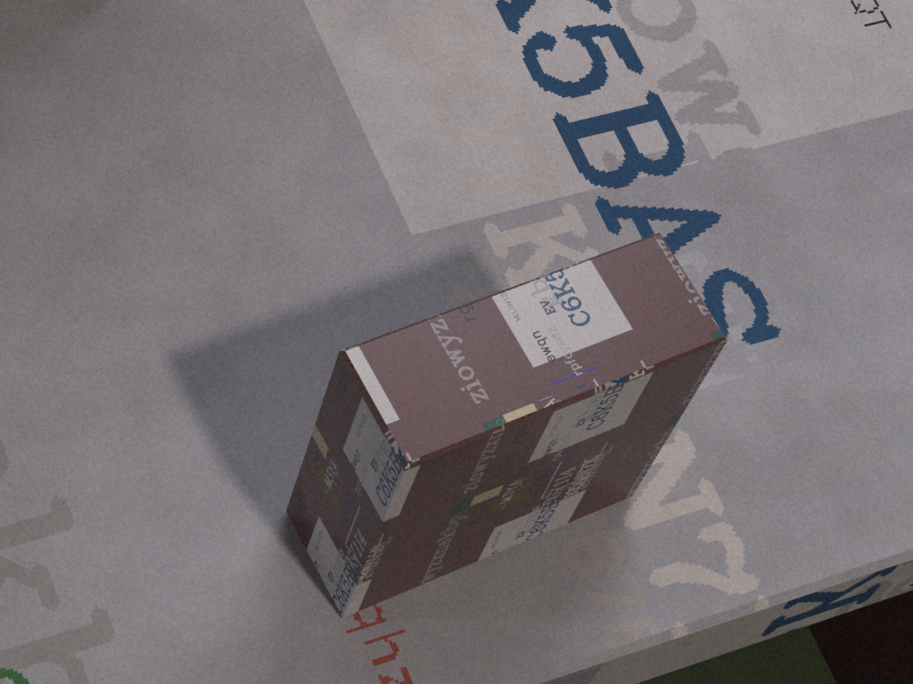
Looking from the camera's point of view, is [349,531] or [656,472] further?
[656,472]

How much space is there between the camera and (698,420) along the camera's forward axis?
1.886ft

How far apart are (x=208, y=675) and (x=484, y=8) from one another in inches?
7.91

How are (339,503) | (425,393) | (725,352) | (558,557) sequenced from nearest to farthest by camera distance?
(425,393) < (339,503) < (558,557) < (725,352)

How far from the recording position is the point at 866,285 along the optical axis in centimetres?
60.5

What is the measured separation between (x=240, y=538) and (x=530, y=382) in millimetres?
90

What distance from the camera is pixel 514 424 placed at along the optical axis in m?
0.477

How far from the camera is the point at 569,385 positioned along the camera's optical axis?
48.3 centimetres

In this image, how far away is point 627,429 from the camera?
515mm

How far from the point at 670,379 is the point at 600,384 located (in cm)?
2.3

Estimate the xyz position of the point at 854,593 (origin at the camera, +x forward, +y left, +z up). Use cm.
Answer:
(57.6, -9.6, -6.1)

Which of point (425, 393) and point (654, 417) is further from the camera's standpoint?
point (654, 417)

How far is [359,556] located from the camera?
0.506m

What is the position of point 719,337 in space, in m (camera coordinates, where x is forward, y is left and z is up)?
(0.496, -0.054, 0.001)

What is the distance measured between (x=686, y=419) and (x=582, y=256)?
0.162 ft

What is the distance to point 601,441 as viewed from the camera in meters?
0.513

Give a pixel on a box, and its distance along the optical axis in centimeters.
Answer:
(498, 420), 47.5 centimeters

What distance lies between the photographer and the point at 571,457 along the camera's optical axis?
512mm
